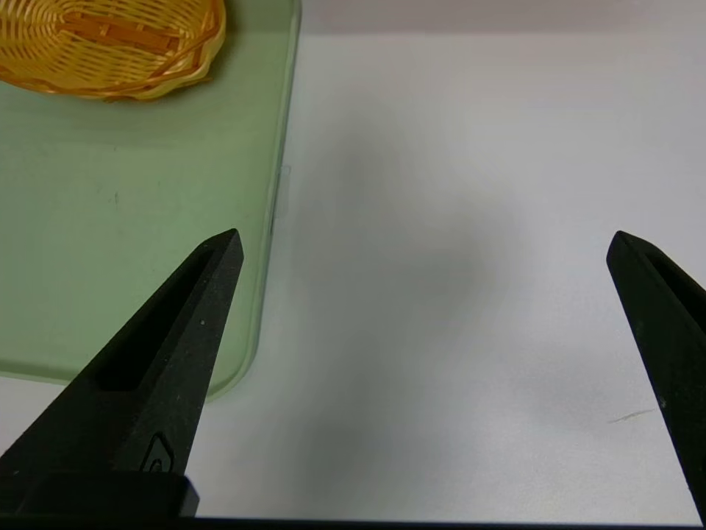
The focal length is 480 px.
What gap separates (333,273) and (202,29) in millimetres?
148

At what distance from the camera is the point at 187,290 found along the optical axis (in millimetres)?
94

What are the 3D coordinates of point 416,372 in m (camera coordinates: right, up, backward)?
(0.034, -0.058, -0.253)

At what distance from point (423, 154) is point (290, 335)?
0.417 feet

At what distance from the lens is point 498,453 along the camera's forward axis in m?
0.238

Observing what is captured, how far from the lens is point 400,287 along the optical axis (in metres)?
0.262

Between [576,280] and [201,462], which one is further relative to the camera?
[201,462]

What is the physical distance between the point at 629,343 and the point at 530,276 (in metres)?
0.059

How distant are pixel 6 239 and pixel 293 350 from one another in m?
0.208

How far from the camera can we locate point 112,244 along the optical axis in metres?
0.303

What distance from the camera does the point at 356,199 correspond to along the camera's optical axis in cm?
27.6

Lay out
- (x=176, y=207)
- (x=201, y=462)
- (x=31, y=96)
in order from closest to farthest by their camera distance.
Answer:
(x=201, y=462) → (x=176, y=207) → (x=31, y=96)

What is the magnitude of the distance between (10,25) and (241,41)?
0.142 meters

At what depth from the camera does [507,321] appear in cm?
24.7

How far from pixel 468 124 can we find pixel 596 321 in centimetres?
12.8

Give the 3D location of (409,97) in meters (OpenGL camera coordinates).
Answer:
(0.034, 0.098, -0.279)

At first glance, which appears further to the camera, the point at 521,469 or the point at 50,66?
the point at 50,66

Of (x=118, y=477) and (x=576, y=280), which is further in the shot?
(x=576, y=280)

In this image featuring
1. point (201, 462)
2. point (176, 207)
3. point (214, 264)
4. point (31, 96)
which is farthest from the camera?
point (31, 96)

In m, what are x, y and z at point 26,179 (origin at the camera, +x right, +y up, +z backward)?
(-0.213, 0.056, -0.324)

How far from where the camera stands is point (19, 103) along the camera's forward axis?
0.335 m

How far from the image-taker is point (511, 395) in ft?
0.791

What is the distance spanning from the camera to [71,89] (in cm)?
26.2
